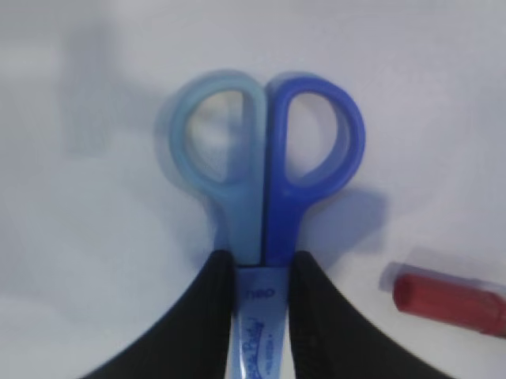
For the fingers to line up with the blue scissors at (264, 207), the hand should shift 0.1 cm to the right.
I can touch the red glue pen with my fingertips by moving 5.3 cm to the right, 0.5 cm down and 0.3 cm back.
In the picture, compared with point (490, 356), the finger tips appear higher.
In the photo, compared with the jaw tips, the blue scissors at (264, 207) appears higher.
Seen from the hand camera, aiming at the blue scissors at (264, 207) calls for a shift up.
